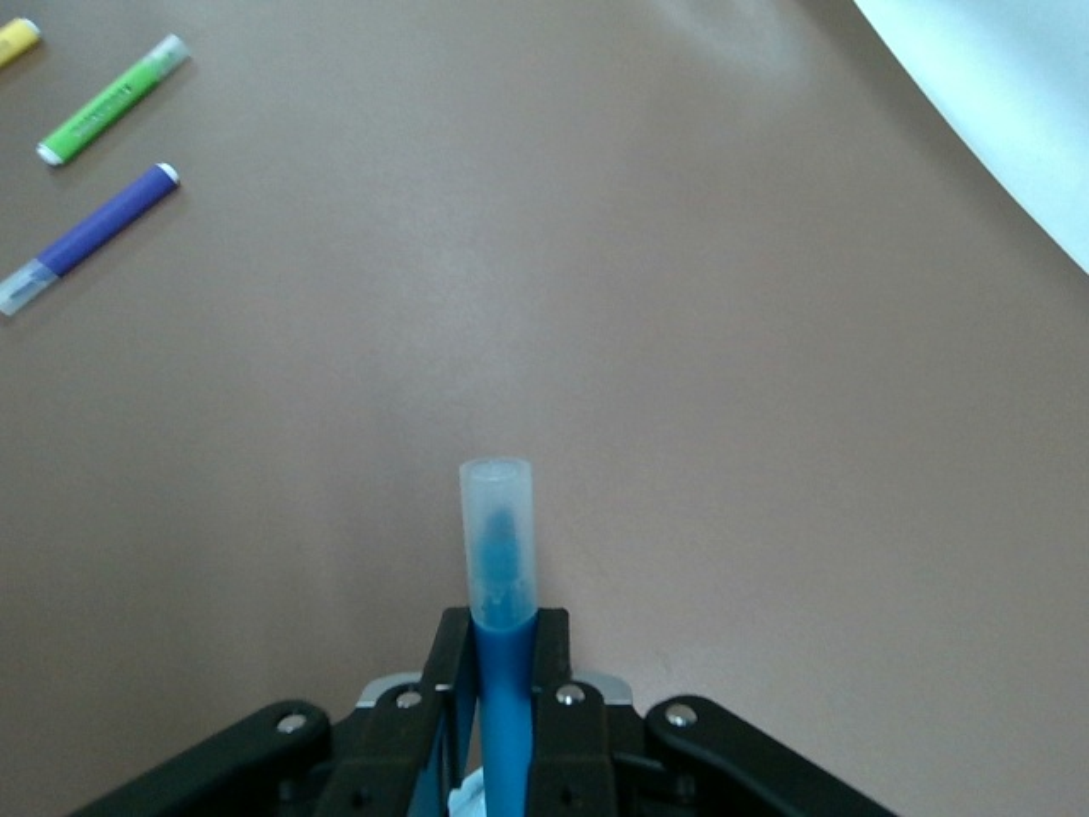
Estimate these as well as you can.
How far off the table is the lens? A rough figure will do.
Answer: 307 millimetres
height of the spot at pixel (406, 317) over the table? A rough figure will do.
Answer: 0 millimetres
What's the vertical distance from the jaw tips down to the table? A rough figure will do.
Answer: 135 millimetres
